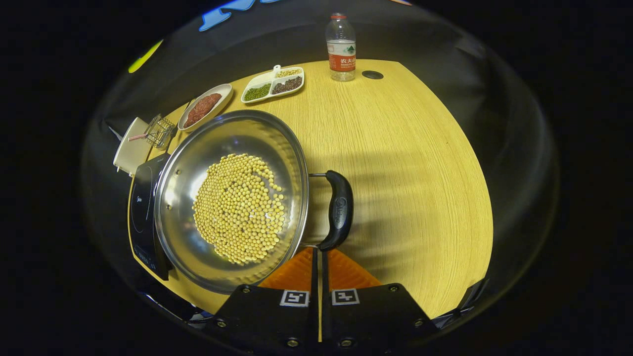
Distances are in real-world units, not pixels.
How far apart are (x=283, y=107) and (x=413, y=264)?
379mm

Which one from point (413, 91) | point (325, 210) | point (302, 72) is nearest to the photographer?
point (325, 210)

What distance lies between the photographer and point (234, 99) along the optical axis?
0.343m

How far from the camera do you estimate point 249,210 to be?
0.203m

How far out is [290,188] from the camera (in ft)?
0.658

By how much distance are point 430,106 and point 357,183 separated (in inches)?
10.60

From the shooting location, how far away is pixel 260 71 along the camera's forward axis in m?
0.381

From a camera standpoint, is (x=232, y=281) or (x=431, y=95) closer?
(x=232, y=281)

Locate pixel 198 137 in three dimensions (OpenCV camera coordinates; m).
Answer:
(-0.208, -0.089, 0.208)

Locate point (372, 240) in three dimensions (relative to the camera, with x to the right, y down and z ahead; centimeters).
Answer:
(6.8, 8.1, 17.4)

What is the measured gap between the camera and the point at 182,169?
212mm

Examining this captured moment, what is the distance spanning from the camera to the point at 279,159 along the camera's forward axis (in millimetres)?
207

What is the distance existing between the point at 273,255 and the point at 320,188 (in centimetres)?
11.6

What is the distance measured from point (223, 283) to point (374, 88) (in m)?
0.466

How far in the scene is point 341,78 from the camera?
0.288 meters

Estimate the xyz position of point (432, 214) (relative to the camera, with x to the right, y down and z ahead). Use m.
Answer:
(0.158, 0.051, 0.171)

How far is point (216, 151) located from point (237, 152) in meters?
0.045

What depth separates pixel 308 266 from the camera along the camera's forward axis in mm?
102

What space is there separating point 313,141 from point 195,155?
0.711 feet

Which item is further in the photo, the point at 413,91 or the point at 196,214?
the point at 413,91

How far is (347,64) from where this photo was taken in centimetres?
24.7

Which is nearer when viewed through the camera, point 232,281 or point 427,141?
point 232,281

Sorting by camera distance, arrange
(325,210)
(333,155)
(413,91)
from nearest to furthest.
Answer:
(325,210) → (333,155) → (413,91)
